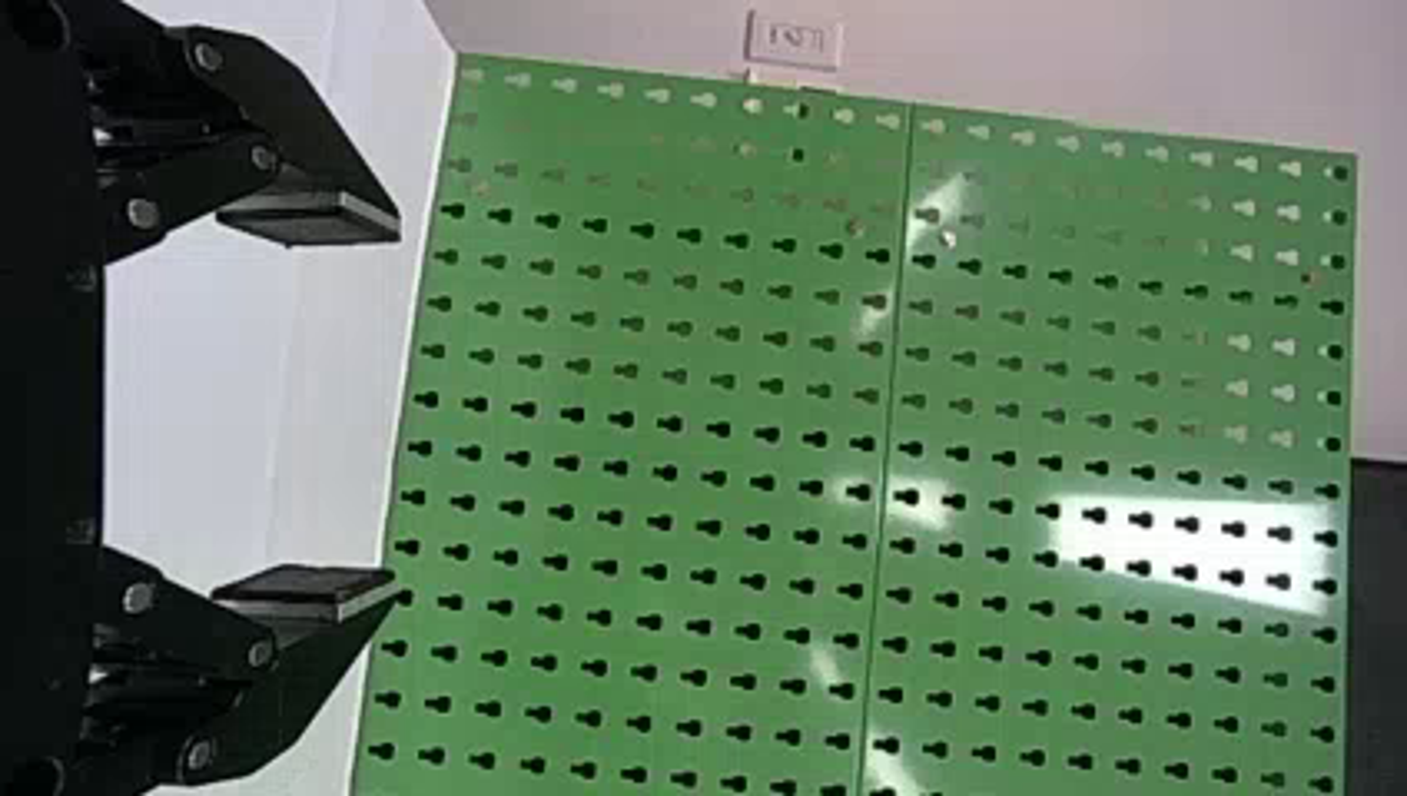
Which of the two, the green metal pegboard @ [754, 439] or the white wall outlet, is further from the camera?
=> white wall outlet
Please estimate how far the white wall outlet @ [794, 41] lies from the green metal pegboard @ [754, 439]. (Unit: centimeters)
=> 53.8
